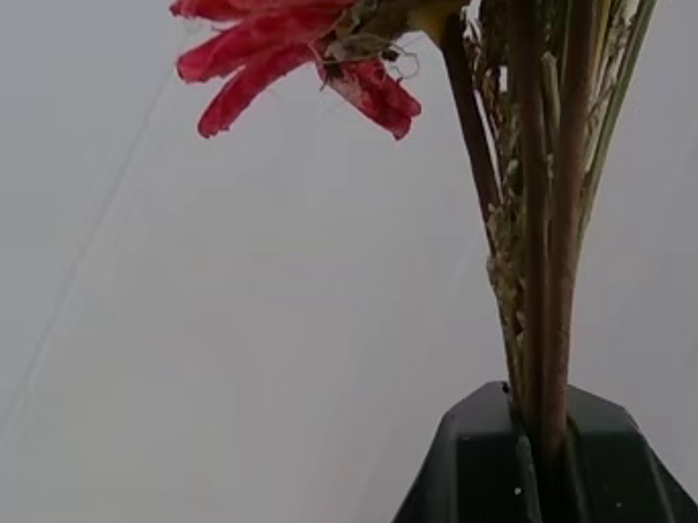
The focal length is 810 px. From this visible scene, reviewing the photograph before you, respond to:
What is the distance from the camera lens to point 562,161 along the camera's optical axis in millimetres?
77

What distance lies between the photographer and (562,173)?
0.08 meters

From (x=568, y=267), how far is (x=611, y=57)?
0.02 m

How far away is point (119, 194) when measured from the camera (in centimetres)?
57.2

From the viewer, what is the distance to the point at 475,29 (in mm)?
89

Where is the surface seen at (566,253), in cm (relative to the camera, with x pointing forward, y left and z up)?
(7.4, -2.0, 0.1)

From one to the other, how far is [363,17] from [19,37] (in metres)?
0.46

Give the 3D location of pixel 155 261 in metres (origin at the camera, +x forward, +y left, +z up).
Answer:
(0.605, 0.138, -0.002)

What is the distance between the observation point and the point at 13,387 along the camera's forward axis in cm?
55.4

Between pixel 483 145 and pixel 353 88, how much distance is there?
0.03 m

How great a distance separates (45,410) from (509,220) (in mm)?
554

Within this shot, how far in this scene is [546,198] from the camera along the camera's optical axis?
0.252 ft

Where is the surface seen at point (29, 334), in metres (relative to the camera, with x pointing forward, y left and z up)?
(0.553, 0.209, -0.050)

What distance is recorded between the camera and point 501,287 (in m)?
0.08

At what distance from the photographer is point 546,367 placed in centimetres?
7.5

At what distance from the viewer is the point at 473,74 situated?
0.09 m
